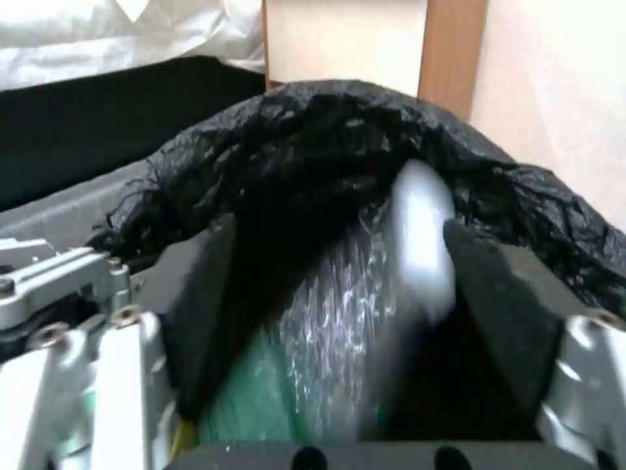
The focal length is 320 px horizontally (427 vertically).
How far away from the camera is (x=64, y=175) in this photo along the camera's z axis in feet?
1.871

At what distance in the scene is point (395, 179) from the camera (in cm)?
21.6

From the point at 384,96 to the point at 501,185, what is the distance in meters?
0.081

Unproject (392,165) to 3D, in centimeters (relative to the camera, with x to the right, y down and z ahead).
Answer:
(5.3, -3.6, 21.4)

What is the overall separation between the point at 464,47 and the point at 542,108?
0.218 meters

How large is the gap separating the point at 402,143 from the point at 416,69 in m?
0.398

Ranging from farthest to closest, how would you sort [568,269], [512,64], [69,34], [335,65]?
[512,64], [335,65], [69,34], [568,269]

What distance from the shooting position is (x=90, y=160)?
0.598m

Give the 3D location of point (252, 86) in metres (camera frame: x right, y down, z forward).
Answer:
(-0.163, -0.302, 0.849)

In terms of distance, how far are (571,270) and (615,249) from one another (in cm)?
1.8

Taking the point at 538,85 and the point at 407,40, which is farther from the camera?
the point at 538,85

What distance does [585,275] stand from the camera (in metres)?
0.153

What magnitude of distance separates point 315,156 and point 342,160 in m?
0.019

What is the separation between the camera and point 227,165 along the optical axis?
0.653 ft

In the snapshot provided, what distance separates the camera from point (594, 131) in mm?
669

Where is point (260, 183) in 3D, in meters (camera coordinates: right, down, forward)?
(-0.035, -0.027, 0.213)

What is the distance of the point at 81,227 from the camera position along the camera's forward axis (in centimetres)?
57.2

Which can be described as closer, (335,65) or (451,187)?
(451,187)

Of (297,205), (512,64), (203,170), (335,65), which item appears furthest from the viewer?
(512,64)

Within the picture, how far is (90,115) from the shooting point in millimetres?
575

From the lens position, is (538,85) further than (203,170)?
Yes

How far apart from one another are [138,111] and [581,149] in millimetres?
946

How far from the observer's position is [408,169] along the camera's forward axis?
0.208 meters
